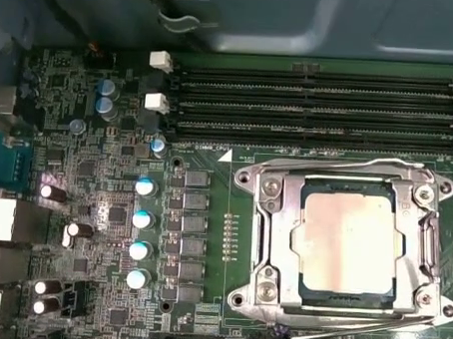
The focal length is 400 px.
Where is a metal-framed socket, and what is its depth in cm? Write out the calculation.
Position in the image: (266, 241)
Endpoints: (342, 163), (343, 334)
Size in pixels = sqrt((343 - 342)^2 + (334 - 163)^2) = 171 px
Actual size: about 7.7 cm
Distance from the camera = focal length * actual size / size in pixels = 400 * 7.7 / 171 = 18.0 cm
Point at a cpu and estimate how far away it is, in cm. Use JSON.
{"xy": [346, 241], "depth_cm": 17.4}
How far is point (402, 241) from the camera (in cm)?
17.5
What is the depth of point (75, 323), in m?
0.18
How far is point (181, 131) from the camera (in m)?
0.19
